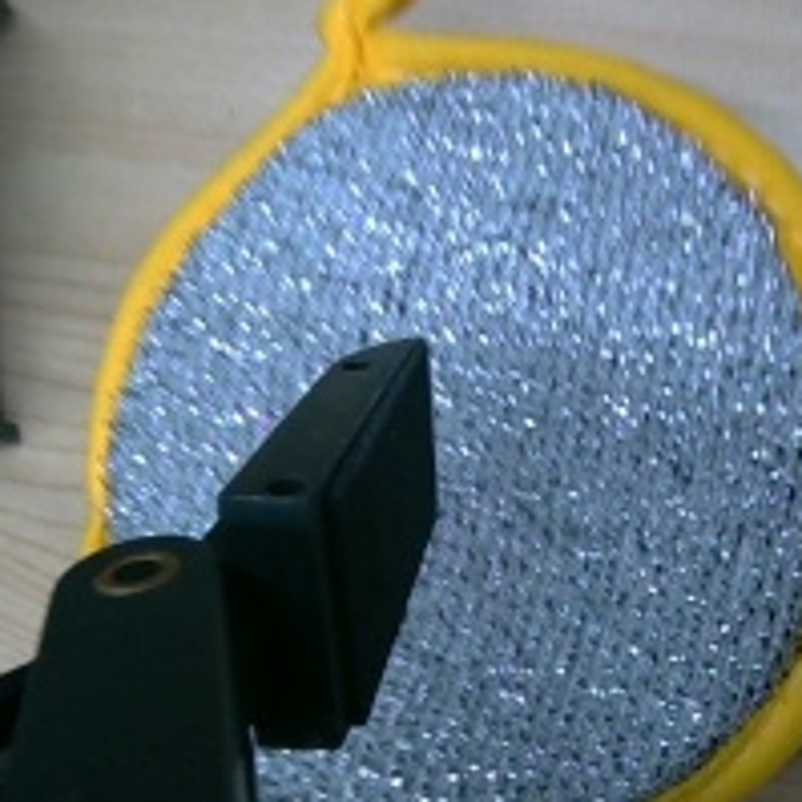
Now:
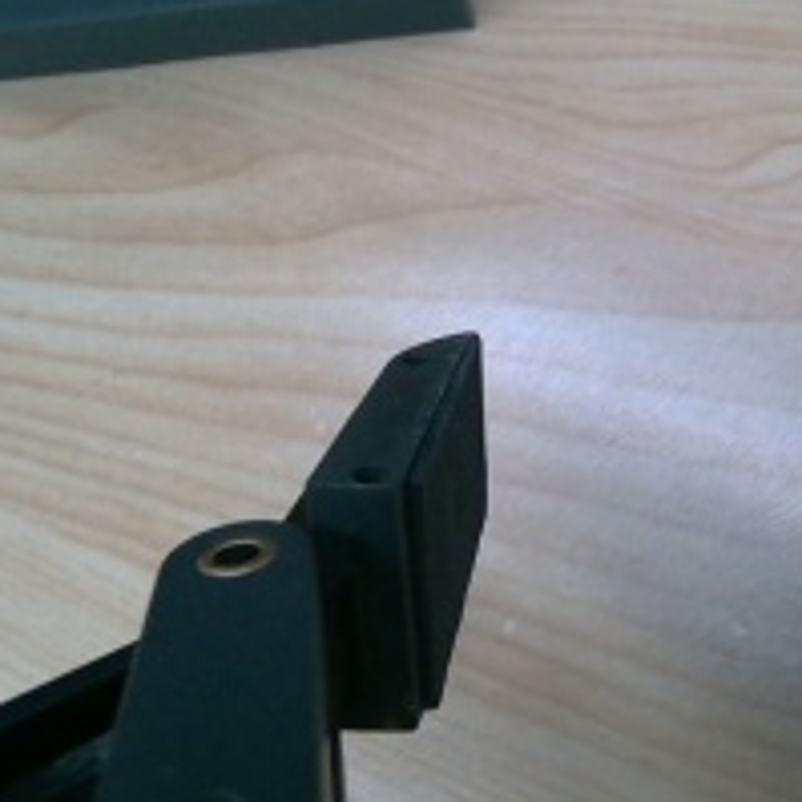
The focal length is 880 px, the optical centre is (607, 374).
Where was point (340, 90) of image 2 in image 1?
out of view
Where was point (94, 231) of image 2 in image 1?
out of view
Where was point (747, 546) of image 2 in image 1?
out of view
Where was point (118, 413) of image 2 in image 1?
out of view
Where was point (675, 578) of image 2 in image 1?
out of view
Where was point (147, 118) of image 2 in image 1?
out of view
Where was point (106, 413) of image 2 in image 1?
out of view
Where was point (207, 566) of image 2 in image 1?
on the gripper
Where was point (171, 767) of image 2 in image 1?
on the gripper
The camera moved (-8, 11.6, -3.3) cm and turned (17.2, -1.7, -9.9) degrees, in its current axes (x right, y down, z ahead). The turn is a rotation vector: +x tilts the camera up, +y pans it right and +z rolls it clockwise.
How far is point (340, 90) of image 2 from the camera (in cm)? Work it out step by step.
Match in image 1: out of view, so can't triangulate
Depth by eye ~ 18.6 cm
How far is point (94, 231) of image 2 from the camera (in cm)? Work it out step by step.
Match in image 1: out of view, so can't triangulate
Depth by eye ~ 17.7 cm
